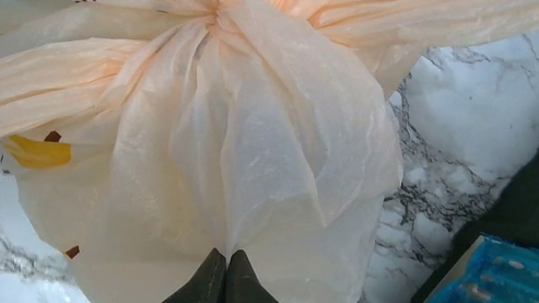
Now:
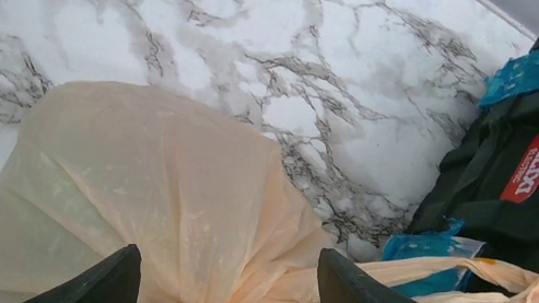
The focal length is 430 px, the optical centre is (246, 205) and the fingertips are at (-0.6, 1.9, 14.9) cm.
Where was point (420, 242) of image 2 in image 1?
[528, 262]
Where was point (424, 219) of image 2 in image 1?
[535, 227]
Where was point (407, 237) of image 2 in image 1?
[506, 247]
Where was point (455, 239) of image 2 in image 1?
out of view
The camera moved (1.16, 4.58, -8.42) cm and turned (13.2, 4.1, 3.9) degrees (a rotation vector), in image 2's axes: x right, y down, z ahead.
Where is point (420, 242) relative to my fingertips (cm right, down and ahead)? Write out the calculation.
Match in image 1: (528, 262)
Lens distortion: small
Without the rotation = (528, 262) rotated by (-13.2, -4.1, -3.9) degrees = (506, 344)
Parallax in y = 344 - 242 = 102 px
Pixels from centre = 344 - 205 = 139 px
Depth = (focal length × move down - pixels from centre × move ahead) / parallax = (430 × 4.58 - 139 × (-8.42)) / 102 = (1969.4 - (-1170.38)) / 102 = 3139.78 / 102 = 30.8 cm
Right of the camera = (x - centre x) × depth / focal length = (420 - 246) × 30.8 / 430 = 12.5 cm
Down from the camera = (y - centre y) × depth / focal length = (242 - 205) × 30.8 / 430 = 2.7 cm
Offset = (right, down, depth) - fingertips = (12.5, 2.7, 30.8) - (-0.6, 1.9, 14.9) = (13.1, 0.8, 15.9) cm
Between the fingers? no
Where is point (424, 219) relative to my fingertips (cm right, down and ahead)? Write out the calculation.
Match in image 1: (535, 227)
Lens distortion: small
Without the rotation = (535, 227) rotated by (-13.2, -4.1, -3.9) degrees = (505, 307)
Parallax in y = 307 - 219 = 88 px
Pixels from centre = 307 - 205 = 102 px
Depth = (focal length × move down - pixels from centre × move ahead) / parallax = (430 × 4.58 - 102 × (-8.42)) / 88 = (1969.4 - (-858.84)) / 88 = 2828.24 / 88 = 32.1 cm
Right of the camera = (x - centre x) × depth / focal length = (424 - 246) × 32.1 / 430 = 13.3 cm
Down from the camera = (y - centre y) × depth / focal length = (219 - 205) × 32.1 / 430 = 1.0 cm
Offset = (right, down, depth) - fingertips = (13.3, 1.0, 32.1) - (-0.6, 1.9, 14.9) = (13.9, -0.9, 17.2) cm
Between the fingers? no
